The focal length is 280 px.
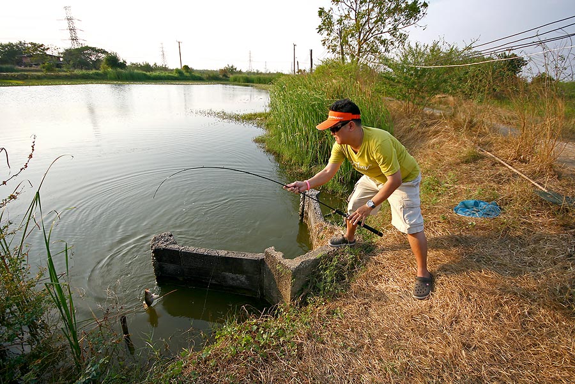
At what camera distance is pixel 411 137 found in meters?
7.45

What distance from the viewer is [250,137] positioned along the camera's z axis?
11750 millimetres

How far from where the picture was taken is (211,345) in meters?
2.75

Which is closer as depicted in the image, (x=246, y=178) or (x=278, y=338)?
(x=278, y=338)

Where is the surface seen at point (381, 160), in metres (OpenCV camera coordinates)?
(0.81, -0.28, 2.39)

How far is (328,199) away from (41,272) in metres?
5.08

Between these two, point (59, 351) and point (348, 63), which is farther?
point (348, 63)

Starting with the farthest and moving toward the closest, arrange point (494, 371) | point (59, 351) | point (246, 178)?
point (246, 178) → point (59, 351) → point (494, 371)

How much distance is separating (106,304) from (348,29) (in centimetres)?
1384

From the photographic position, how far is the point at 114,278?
3922 millimetres

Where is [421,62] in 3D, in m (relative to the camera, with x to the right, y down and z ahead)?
(3.68, -3.54, 7.61)

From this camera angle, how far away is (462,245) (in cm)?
311

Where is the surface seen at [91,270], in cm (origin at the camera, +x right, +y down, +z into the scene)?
(-287, 115, 406)

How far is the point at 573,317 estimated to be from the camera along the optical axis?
219 centimetres

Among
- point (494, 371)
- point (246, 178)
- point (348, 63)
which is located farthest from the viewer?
point (348, 63)

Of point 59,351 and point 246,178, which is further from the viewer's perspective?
point 246,178

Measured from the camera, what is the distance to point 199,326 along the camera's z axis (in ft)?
10.8

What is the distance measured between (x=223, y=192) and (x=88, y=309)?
3.58 m

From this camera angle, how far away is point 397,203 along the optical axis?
8.83 feet

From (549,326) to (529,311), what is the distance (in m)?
0.15

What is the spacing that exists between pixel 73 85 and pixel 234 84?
65.5 ft

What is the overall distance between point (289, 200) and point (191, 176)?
2785 mm

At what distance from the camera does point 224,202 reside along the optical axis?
6117mm
